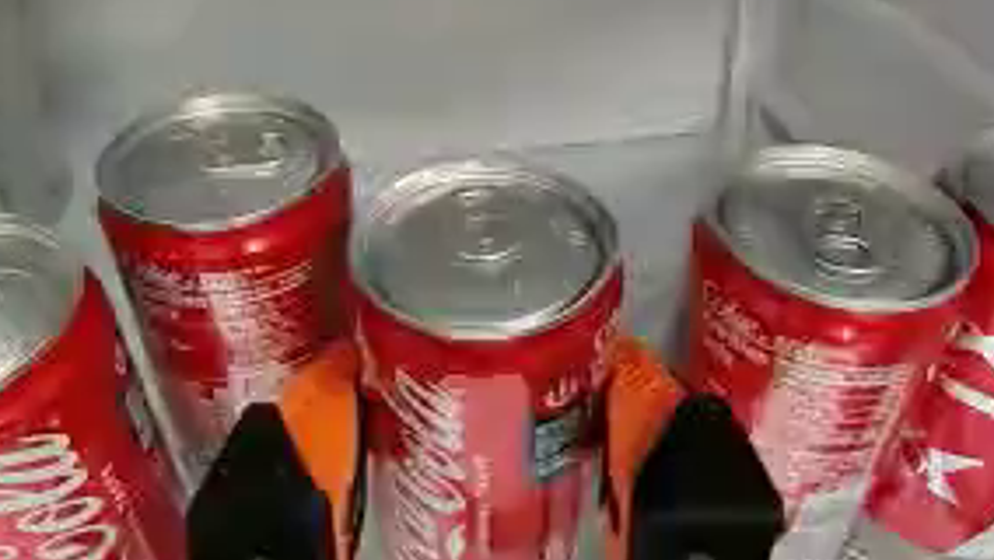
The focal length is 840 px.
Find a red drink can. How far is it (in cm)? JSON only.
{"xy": [488, 264], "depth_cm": 15.3}
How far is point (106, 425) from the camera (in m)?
0.157
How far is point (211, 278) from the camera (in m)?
0.168
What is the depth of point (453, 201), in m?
0.165
